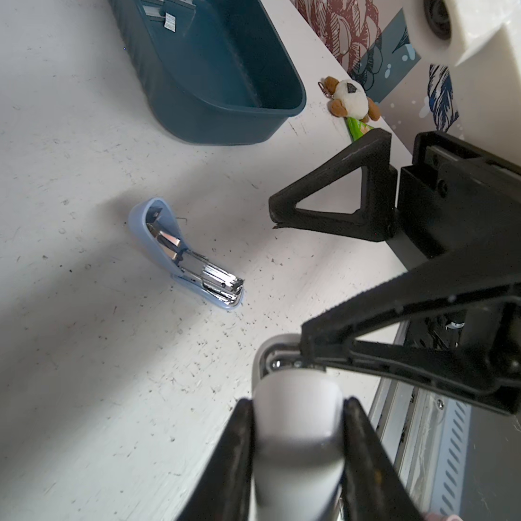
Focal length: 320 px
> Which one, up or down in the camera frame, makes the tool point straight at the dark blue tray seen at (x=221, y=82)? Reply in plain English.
Up, as the camera sees it.
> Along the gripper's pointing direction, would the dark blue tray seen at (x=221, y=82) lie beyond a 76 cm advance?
Nope
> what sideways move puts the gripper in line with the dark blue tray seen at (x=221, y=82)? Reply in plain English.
Maybe 8.4 cm to the left.
